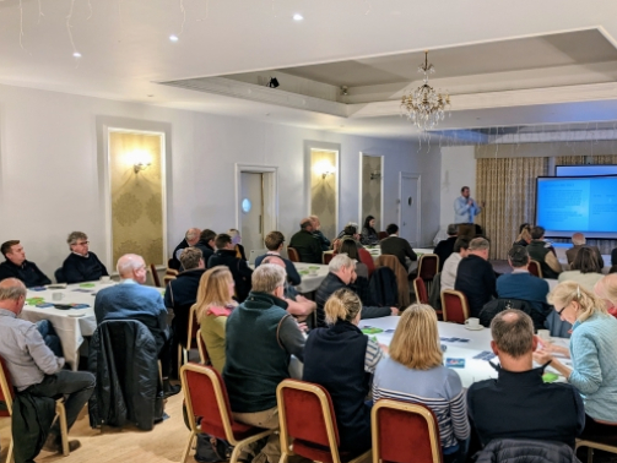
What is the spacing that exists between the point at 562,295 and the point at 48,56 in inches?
193

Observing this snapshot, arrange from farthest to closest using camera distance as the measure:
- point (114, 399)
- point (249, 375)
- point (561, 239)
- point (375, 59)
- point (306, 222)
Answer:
point (561, 239) → point (306, 222) → point (375, 59) → point (114, 399) → point (249, 375)

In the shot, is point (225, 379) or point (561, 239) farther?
point (561, 239)

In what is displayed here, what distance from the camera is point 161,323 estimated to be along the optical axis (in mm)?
4751

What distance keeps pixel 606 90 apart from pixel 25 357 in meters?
7.22

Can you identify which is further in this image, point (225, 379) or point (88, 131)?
point (88, 131)

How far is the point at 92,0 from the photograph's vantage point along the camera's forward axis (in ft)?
13.1

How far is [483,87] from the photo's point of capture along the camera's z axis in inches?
346

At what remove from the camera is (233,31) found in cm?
471

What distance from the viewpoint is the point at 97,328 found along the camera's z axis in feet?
14.5

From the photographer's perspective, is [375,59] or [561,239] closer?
[375,59]

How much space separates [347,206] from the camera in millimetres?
12647

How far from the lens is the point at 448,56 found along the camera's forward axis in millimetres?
7805

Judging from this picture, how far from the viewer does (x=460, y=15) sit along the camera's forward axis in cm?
411

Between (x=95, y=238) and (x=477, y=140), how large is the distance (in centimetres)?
977

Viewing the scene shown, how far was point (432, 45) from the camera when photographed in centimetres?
495

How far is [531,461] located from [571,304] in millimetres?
1195

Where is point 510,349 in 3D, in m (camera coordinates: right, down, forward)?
(0.82, 0.48, 2.39)

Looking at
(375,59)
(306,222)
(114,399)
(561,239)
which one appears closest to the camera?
(114,399)

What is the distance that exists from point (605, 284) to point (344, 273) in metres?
1.87

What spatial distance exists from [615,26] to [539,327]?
91.1 inches

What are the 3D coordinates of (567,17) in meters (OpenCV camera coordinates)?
(1.79, -1.48, 4.08)

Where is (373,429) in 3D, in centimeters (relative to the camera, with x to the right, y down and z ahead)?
(30, 92, 276)
